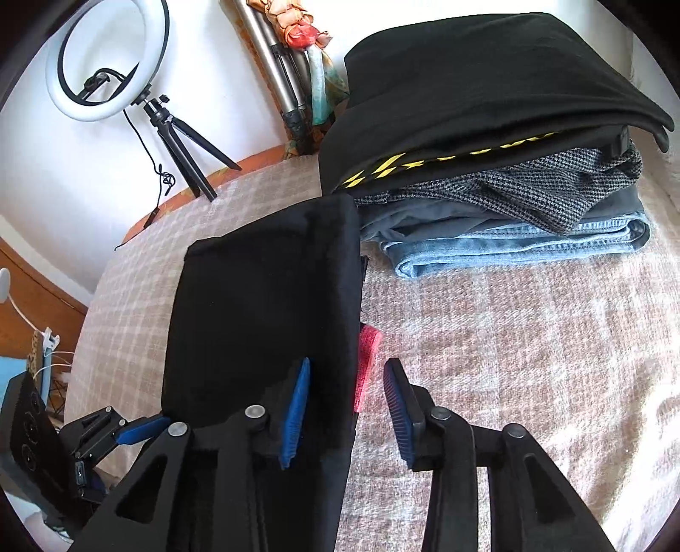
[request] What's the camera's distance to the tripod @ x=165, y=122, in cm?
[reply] Around 26 cm.
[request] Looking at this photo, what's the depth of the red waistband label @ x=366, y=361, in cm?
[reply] Around 15 cm.
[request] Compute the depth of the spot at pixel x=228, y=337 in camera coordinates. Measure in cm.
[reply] Around 15 cm.
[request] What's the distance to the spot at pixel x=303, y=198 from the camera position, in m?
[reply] Around 0.27 m.
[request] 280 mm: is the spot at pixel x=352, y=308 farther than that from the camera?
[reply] Nope.
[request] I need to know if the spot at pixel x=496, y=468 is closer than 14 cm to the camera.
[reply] Yep.
